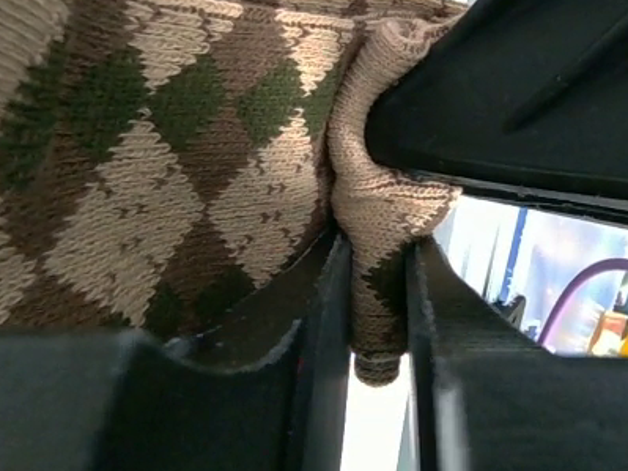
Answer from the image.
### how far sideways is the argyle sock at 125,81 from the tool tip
1.2 inches to the left to line up with the argyle sock at 125,81.

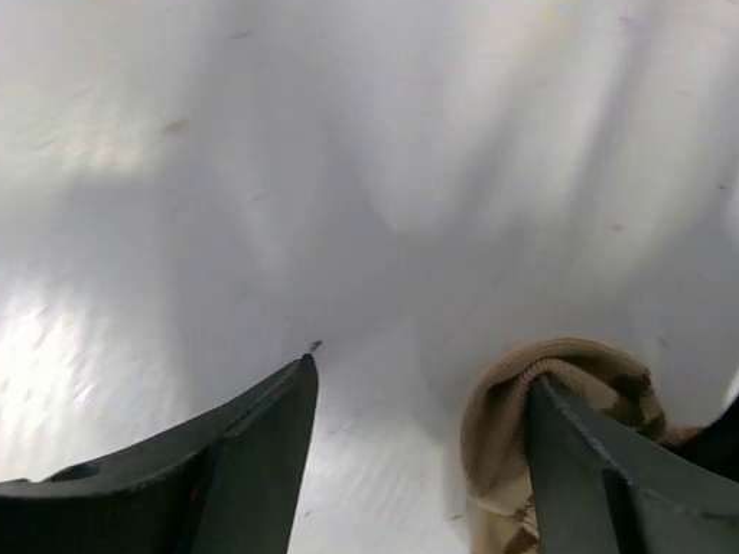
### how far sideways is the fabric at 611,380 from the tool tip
2.4 inches to the right to line up with the fabric at 611,380.

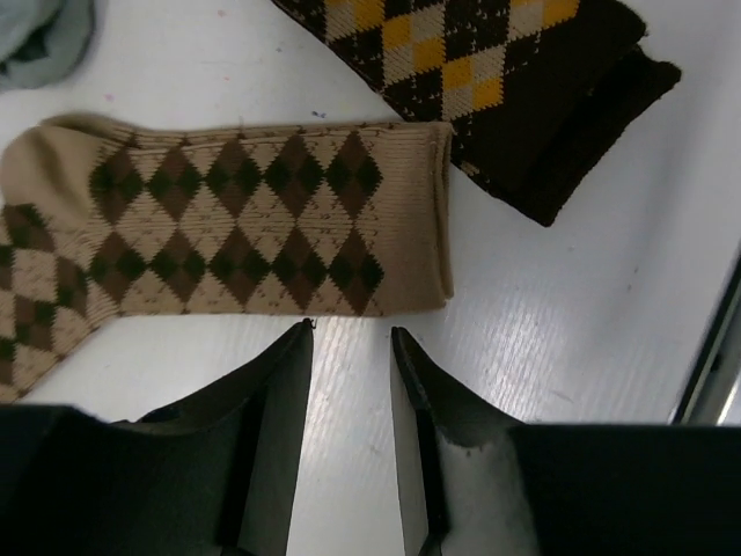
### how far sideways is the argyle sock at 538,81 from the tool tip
2.7 inches to the right to line up with the argyle sock at 538,81.

